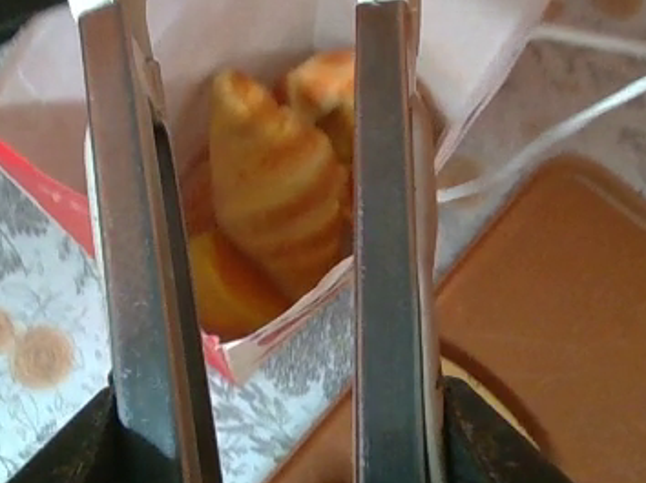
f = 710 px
The spot at pixel x=250, y=277 has a depth from the camera of thirty-nine centimetres.
The spot at pixel x=639, y=303 has a depth from the camera of forty-eight centimetres.
The spot at pixel x=305, y=338 has a depth from the camera of forty-seven centimetres.
The spot at pixel x=247, y=130 has a depth from the camera of thirty-six centimetres.
The spot at pixel x=11, y=261 has a depth from the camera of forty-seven centimetres.
